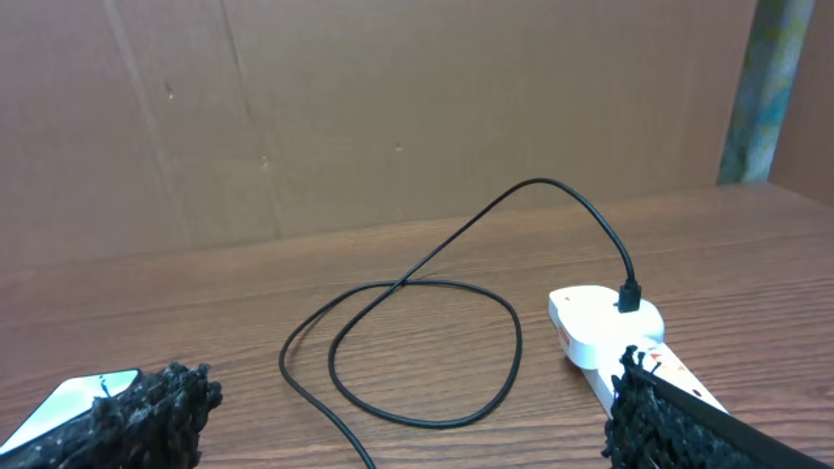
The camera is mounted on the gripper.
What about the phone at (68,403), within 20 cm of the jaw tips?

No

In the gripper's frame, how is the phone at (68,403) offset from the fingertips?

Left by 30.1 cm; down by 21.5 cm; forward by 19.5 cm

